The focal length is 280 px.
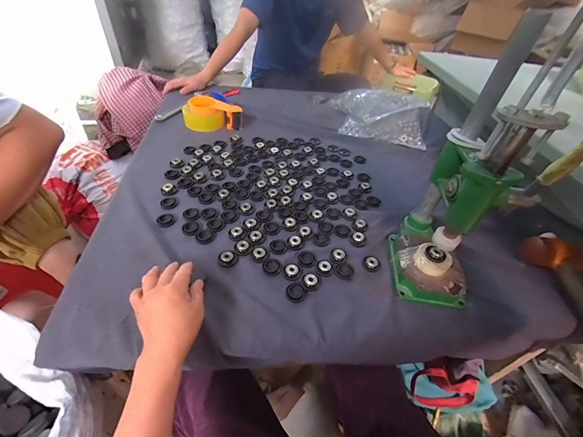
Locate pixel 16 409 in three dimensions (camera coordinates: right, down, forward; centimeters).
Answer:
(-38.4, 26.7, 39.4)

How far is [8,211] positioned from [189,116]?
0.468m

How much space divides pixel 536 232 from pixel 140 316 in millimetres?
831

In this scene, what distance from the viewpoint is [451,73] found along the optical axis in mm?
817

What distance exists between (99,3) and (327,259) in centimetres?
206.8

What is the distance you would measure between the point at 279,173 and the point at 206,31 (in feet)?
7.421

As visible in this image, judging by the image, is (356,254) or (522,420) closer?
(356,254)

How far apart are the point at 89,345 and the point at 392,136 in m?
0.863

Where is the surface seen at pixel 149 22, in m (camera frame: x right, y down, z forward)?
(-1.061, -1.463, 2.108)

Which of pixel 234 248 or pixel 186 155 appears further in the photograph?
pixel 186 155

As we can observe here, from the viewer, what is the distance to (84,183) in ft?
2.993

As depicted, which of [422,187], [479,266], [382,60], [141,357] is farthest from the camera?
[382,60]

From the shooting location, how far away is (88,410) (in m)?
0.402

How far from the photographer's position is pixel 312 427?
0.722 metres

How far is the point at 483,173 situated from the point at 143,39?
268.8 cm

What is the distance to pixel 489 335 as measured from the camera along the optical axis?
47.1 cm

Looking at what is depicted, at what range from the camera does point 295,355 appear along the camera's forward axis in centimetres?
41.0

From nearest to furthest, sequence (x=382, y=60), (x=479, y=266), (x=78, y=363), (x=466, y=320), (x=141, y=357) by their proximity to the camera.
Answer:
(x=141, y=357) → (x=78, y=363) → (x=466, y=320) → (x=479, y=266) → (x=382, y=60)

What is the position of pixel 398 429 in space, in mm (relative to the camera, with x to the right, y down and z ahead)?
(148, 292, 390)

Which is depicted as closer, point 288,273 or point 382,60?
point 288,273

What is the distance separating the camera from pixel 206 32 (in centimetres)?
231.8

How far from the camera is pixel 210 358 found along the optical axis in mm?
396

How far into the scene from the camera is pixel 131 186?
61.4cm
